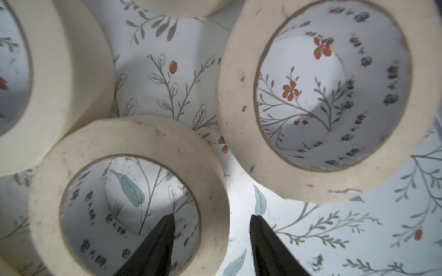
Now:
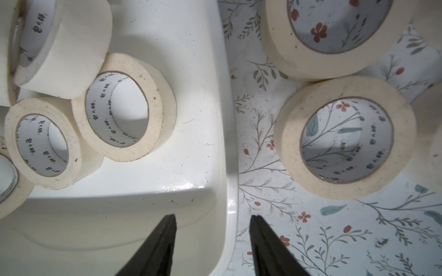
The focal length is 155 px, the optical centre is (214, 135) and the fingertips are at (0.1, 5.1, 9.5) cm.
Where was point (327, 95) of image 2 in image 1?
[54, 185]
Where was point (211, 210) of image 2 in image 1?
out of view
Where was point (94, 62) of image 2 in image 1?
out of view
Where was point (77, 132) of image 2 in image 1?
out of view
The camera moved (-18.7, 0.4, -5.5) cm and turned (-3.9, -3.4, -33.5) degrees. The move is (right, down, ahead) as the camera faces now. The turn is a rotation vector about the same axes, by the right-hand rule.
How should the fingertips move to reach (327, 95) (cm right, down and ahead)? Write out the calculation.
In image 1: (54, 185)
Lens distortion: small
Corrected for the turn = (54, 185) rotated by (3.9, 3.4, 33.5) degrees = (73, 84)
Shift in x = 73 − 327 = -254 px
Pixels from centre = 73 − 214 = -141 px
Depth = (focal length × move right − pixels from centre × move ahead) ÷ shift = (155 × (-18.7) − (-141) × (-5.5)) ÷ (-254) = (-2898.5 − 775.5) ÷ (-254) = -3674 ÷ (-254) = 14.5 cm
Right of the camera ≈ 10.6 cm
Down from the camera ≈ -3.5 cm
From the fingertips = (right, down, depth) − fingertips = (10.6, -3.5, 14.5) − (0.1, 5.1, 9.5) = (10.5, -8.6, 5.0) cm
Would the fingertips close on that exact spot? no
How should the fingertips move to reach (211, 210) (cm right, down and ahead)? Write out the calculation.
In image 1: out of view, so can't triangulate
Depth ≈ 20.4 cm
Right of the camera ≈ -0.5 cm
Down from the camera ≈ 9.1 cm
From the fingertips = (right, down, depth) − fingertips = (-0.5, 9.1, 20.4) − (0.1, 5.1, 9.5) = (-0.6, 4.0, 10.9) cm
Would the fingertips close on that exact spot? no
